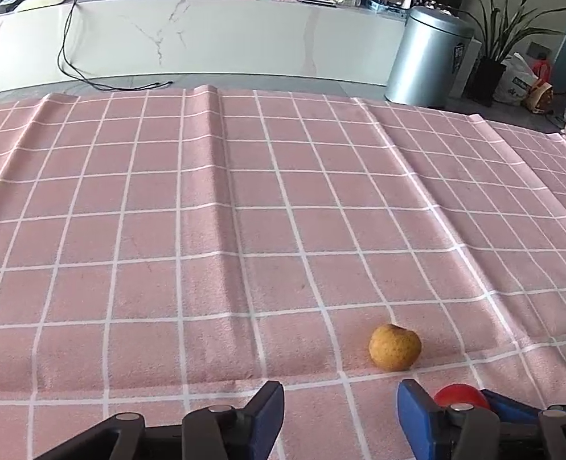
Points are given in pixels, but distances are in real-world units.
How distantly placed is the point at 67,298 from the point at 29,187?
0.125 meters

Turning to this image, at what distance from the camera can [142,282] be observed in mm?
232

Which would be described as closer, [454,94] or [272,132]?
[272,132]

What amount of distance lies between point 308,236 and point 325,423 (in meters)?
0.131

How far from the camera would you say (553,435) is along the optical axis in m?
0.070

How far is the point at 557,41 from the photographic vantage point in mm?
1924

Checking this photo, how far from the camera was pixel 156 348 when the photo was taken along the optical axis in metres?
0.199

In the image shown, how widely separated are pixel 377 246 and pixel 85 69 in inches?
59.56

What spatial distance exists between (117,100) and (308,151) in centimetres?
20.9

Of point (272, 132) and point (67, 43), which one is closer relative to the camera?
point (272, 132)

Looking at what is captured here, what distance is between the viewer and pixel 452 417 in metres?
0.095

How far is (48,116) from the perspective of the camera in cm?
36.7

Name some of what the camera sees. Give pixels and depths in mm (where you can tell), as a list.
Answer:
- small brown round fruit (395, 345): 198 mm
- pink checked cloth (167, 227): 268 mm
- tomato (458, 397)
- metal bin (426, 54): 1407 mm

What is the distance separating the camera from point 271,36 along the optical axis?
1.495 meters

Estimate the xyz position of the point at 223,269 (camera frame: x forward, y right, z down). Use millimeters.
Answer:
(244, -35, 22)

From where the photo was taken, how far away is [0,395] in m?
0.163

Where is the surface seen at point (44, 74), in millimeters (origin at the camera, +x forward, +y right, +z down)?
(1349, -912, -611)
